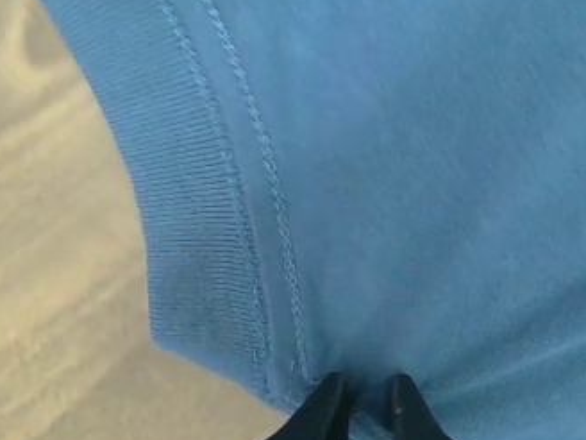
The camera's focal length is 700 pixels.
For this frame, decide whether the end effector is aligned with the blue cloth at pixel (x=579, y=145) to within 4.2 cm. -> no
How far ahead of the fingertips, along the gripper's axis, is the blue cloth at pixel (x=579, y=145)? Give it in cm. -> 2.3 cm
